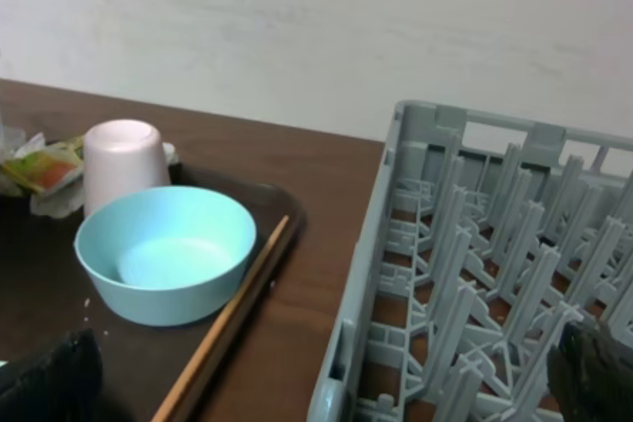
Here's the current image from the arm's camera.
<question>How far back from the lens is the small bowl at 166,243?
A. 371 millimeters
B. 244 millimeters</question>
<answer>A</answer>
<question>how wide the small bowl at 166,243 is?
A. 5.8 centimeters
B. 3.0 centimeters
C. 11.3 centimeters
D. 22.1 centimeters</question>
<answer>C</answer>
